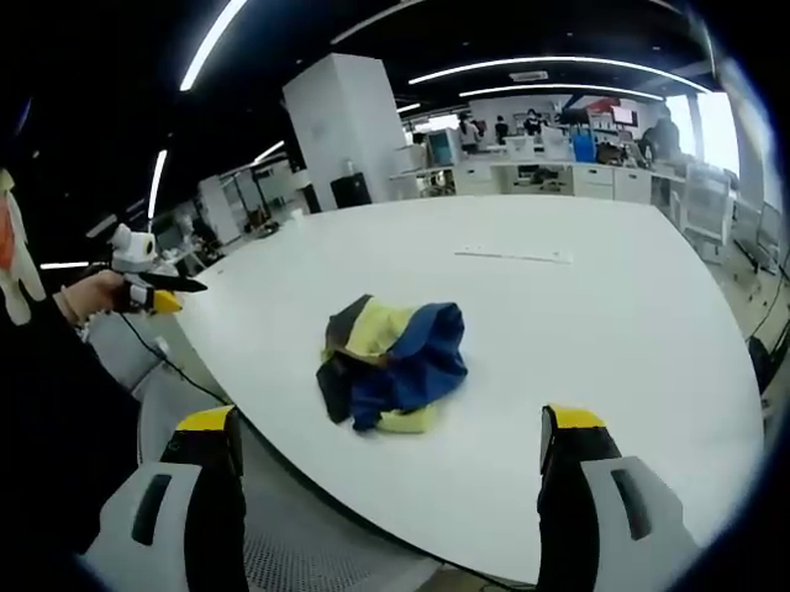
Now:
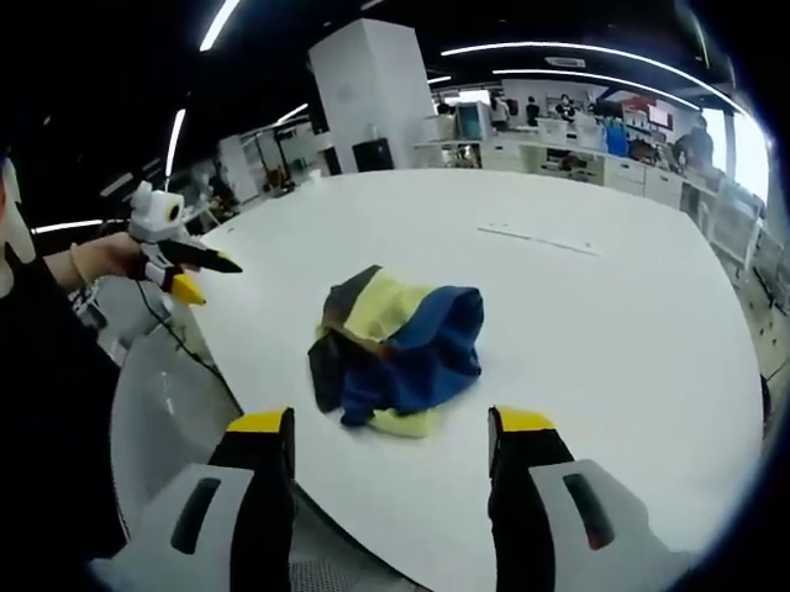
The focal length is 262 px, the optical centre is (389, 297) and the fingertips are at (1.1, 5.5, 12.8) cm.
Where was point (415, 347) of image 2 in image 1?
[408, 356]
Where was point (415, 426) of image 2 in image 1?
[416, 422]
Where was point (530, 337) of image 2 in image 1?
[507, 339]
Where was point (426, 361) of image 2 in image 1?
[418, 367]
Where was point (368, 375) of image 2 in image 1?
[372, 385]
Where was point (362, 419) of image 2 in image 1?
[371, 423]
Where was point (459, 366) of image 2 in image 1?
[447, 368]
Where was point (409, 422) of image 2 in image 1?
[411, 419]
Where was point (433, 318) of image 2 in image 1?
[421, 331]
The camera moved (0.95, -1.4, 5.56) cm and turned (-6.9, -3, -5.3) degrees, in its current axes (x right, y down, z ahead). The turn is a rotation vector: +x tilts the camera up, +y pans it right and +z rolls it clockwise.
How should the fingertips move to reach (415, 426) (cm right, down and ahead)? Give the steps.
In image 1: (416, 422)
Lens distortion: small
With the camera's turn undone = (416, 422) rotated by (6.9, 3, 5.3) degrees = (419, 388)
Shift in y = 388 - 426 = -38 px
Pixels from centre = 388 - 297 = 91 px
Depth = (focal length * move down - pixels from centre * move ahead) / shift = (262 * (-1.4) - 91 * 5.56) / (-38) = (-366.8 - 505.96) / (-38) = -872.76 / (-38) = 23.0 cm
Right of the camera: about 2.5 cm
Down from the camera: about 12.5 cm
From the fingertips = (right, down, depth) - fingertips = (2.5, 12.5, 23.0) - (1.1, 5.5, 12.8) = (1.4, 7.0, 10.2) cm
Between the fingers? no
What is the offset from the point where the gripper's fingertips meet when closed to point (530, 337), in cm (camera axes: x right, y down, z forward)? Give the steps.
In image 1: (507, 339)
Lens distortion: too large to triangulate
Estimated depth: about 30.0 cm
Right of the camera: about 18.1 cm
Down from the camera: about 5.2 cm
From the fingertips = (right, down, depth) - fingertips = (18.1, 5.2, 30.0) - (1.1, 5.5, 12.8) = (17.0, -0.3, 17.2) cm
Between the fingers? no
